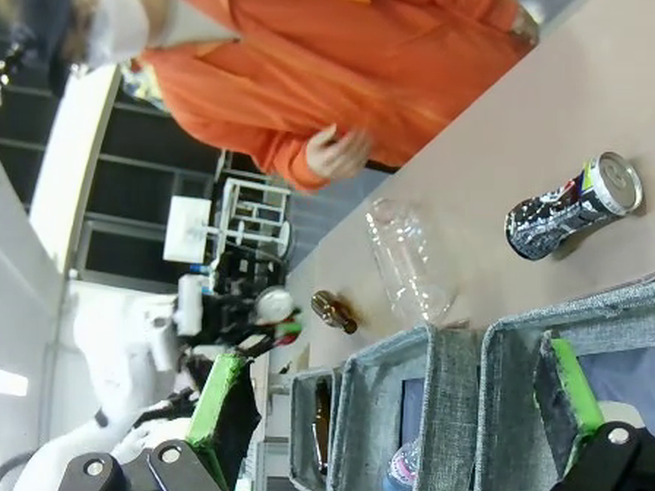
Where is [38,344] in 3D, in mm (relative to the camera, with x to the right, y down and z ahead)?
(-2735, 926, 4468)

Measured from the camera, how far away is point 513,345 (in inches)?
17.54

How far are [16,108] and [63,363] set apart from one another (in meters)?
2.68

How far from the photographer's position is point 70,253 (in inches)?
207.19

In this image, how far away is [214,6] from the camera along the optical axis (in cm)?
82.8

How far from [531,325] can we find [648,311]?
0.334 ft

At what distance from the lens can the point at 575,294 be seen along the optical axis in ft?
1.50

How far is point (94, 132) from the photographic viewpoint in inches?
215.77

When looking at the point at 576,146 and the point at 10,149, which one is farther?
the point at 10,149

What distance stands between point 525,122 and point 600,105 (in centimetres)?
12.5

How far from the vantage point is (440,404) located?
19.46 inches

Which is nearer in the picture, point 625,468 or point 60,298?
point 625,468

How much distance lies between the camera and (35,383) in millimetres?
4397

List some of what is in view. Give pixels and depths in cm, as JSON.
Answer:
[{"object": "black can", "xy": [576, 209], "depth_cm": 41.0}]

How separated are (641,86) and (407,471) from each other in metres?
0.50

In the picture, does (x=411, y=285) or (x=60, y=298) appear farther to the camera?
(x=60, y=298)

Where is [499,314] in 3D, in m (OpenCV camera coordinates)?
(0.191, 0.079, 0.572)

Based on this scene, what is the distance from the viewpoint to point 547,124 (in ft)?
1.74
